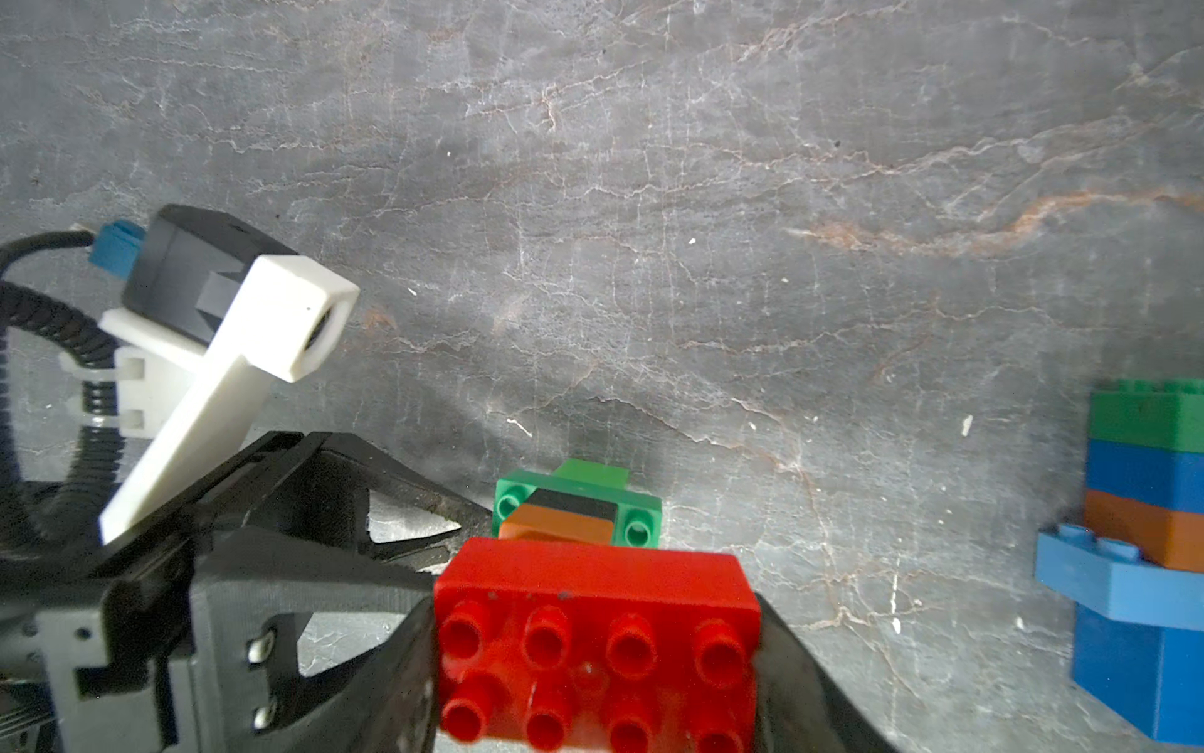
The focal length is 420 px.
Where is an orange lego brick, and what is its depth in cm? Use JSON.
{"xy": [541, 524], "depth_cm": 12.8}
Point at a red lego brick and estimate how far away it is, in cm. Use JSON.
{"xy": [599, 644], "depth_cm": 8.2}
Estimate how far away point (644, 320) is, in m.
0.21
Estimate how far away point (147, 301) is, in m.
0.12
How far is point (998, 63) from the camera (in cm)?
18.6
